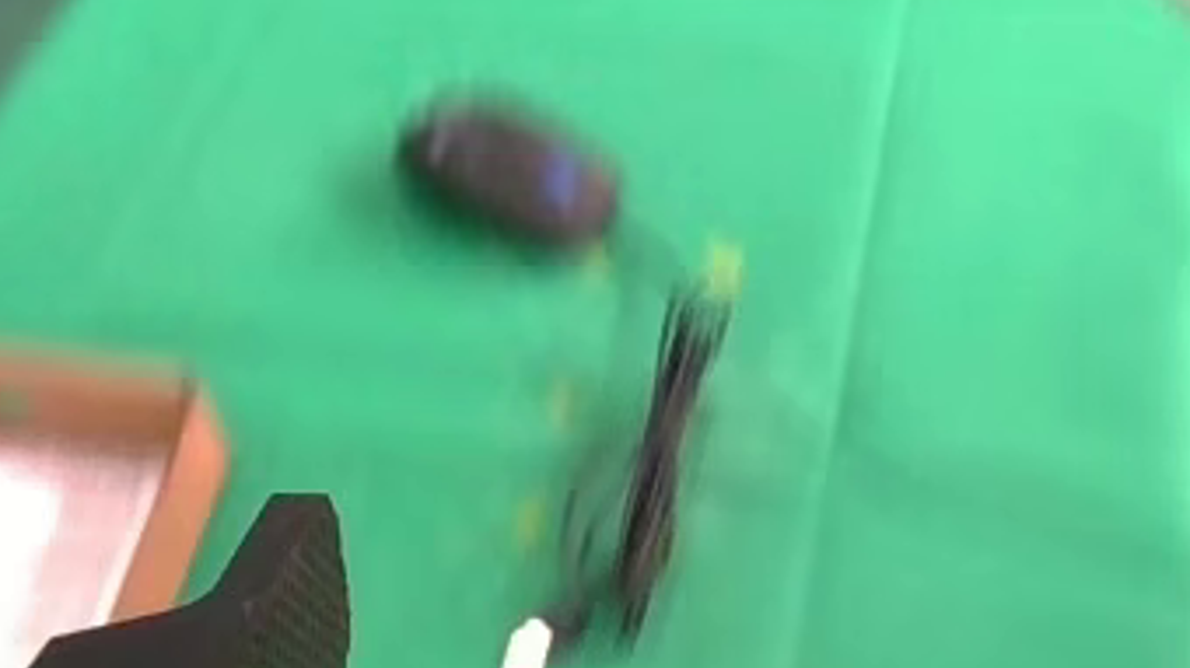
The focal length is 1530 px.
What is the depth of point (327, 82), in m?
0.737
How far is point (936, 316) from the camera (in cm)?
65.4
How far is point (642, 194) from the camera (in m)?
0.695
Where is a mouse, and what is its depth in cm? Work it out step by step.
Location: (509, 173)
Opposite edges: (410, 122), (614, 224)
Size in the image = sqrt((614 - 410)^2 + (224 - 122)^2) = 228 px
Physical size: about 10.2 cm
Depth = focal length * physical size / size in the image = 1530 * 10.2 / 228 = 68.4 cm
